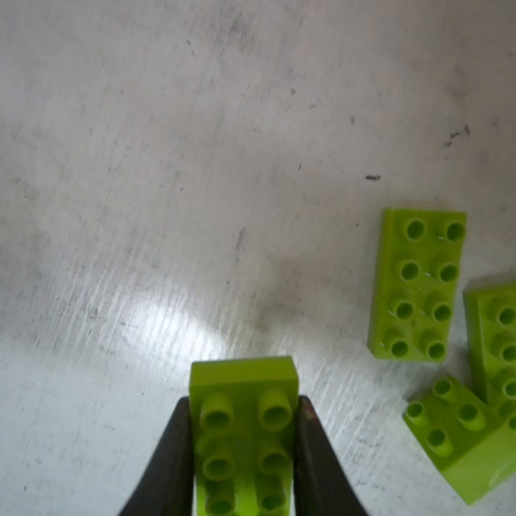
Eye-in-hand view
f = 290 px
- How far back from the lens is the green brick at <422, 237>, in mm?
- Close to 123 millimeters.
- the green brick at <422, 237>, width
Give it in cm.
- Around 3.5 centimeters, I'd say.
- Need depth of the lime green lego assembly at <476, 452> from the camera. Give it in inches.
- Approximately 4.5 inches.
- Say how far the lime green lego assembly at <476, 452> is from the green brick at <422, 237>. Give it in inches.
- Best guess: 3.3 inches.
